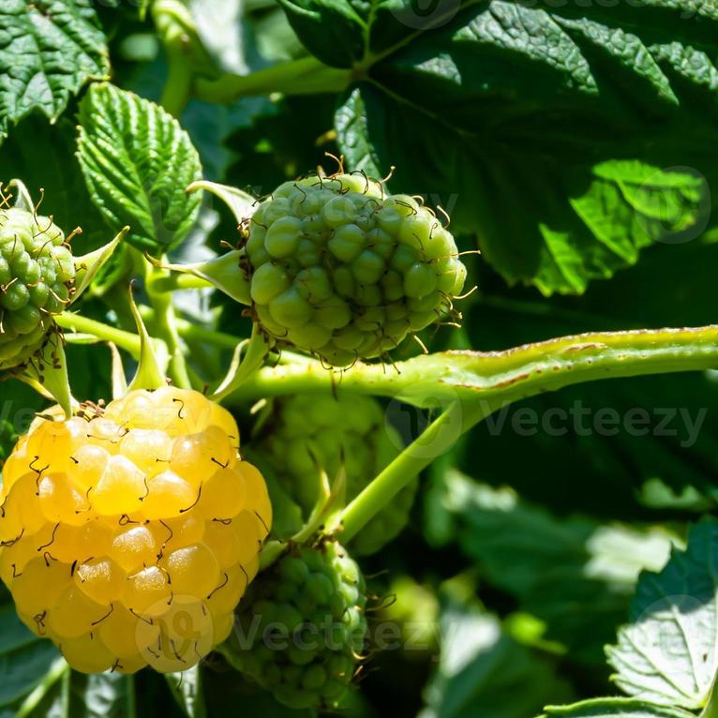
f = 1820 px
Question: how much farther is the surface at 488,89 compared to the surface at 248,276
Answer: 2.3 cm

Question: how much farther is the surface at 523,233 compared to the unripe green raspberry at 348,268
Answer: 3.7 cm

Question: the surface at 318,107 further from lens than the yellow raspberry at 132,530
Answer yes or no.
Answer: yes

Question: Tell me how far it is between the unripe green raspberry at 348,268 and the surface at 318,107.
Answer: 4.9 cm

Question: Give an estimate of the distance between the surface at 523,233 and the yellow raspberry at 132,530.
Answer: 5.5 cm

